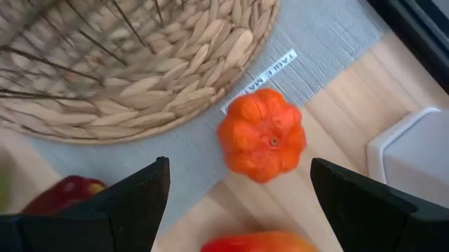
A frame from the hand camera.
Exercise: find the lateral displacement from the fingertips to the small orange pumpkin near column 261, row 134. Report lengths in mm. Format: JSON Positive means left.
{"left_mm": -19}

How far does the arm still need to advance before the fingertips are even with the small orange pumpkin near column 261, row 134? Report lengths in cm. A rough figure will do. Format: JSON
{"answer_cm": 7}

